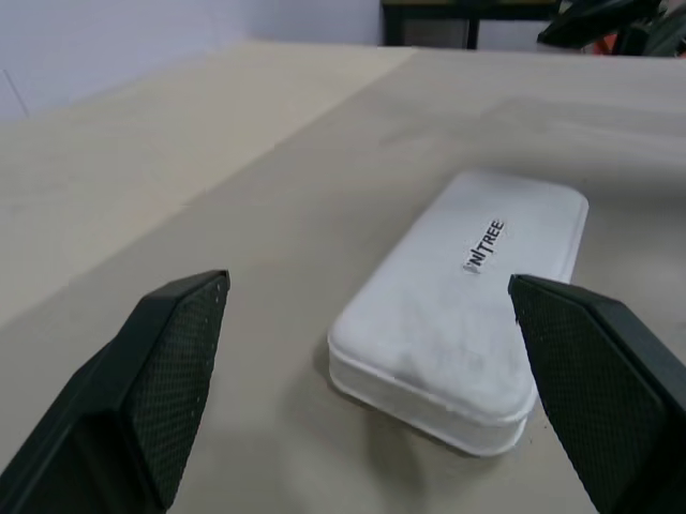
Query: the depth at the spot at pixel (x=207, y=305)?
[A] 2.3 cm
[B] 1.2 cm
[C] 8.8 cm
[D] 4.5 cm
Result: [C]
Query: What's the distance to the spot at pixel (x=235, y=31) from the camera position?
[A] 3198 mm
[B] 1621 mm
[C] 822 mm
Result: [C]
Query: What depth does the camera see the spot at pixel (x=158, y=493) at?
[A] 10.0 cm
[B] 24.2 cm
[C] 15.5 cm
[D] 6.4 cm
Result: [D]
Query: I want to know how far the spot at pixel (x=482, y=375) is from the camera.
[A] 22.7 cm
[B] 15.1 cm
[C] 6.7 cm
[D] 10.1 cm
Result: [B]
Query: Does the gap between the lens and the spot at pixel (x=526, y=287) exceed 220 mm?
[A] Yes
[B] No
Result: [B]
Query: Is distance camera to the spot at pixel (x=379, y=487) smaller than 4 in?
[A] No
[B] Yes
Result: [A]
